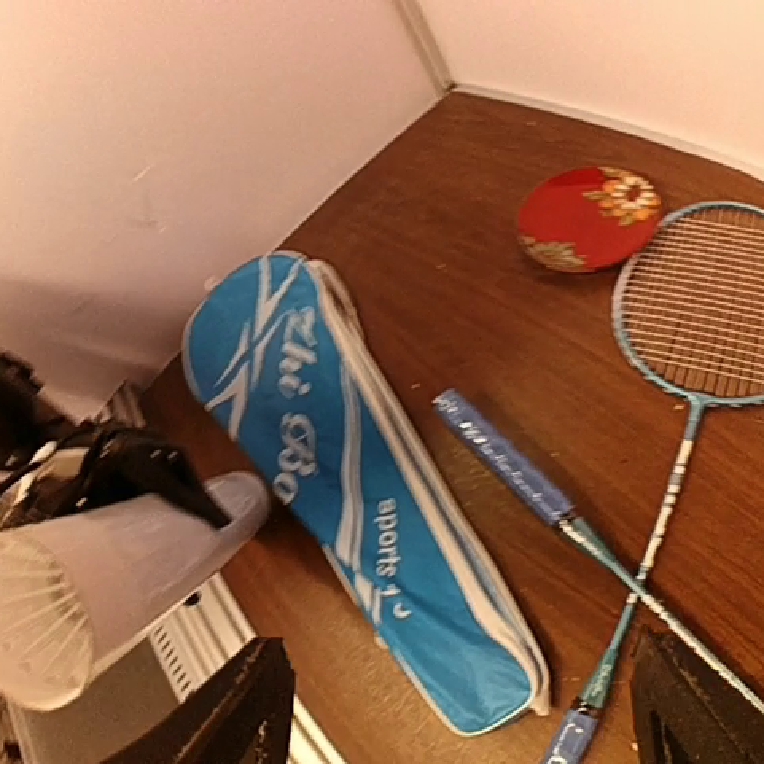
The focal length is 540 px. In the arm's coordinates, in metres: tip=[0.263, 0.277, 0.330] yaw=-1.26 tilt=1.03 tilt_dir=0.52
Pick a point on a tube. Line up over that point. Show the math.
Tube: at (110, 592)
Spot straight below the gripper: (606, 677)
Gap right in the picture: about -0.148 m
Gap up in the picture: about 0.019 m
Picture right, in the arm's axes = (cos(yaw), sin(yaw)) = (cos(-1.26), sin(-1.26)) = (0.306, -0.952)
Picture up, in the arm's axes = (-sin(yaw), cos(yaw)) = (0.952, 0.306)
Move = gap right * picture right + gap up * picture up = -0.148 * (0.306, -0.952) + 0.019 * (0.952, 0.306) = (-0.027, 0.147) m
New position = tip + move = (0.263, 0.277) + (-0.027, 0.147) = (0.236, 0.424) m
Length of the move = sqrt((-0.027)^2 + 0.147^2) = 0.149 m
Lined up before moving (within 0.02 m)? 0.149 >= 0.02, so no
